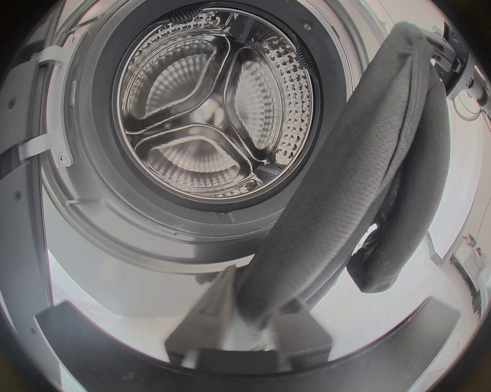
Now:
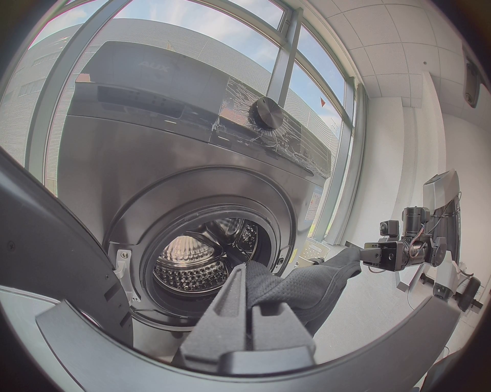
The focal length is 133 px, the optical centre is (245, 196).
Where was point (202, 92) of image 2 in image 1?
out of view
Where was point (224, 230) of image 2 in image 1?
[253, 138]
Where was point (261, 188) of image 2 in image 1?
out of view
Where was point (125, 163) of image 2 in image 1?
out of view
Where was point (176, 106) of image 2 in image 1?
out of view
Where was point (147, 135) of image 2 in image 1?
out of view
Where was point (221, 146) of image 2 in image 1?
out of view
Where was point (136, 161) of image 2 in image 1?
out of view
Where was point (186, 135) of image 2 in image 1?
out of view
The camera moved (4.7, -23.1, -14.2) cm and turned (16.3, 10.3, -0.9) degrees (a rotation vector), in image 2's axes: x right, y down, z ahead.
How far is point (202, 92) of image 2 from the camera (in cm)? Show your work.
Same point in image 1: out of view, so can't triangulate
Estimated depth ≈ 15.1 cm
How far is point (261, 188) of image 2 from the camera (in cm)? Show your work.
Same point in image 1: out of view, so can't triangulate
Estimated depth ≈ 26.5 cm
